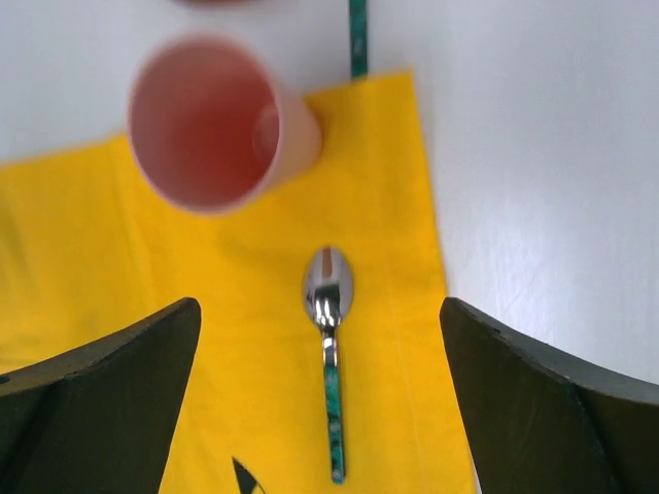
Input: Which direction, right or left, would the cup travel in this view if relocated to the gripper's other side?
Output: Right.
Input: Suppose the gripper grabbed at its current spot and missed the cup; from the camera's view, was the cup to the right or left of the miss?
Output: Left.
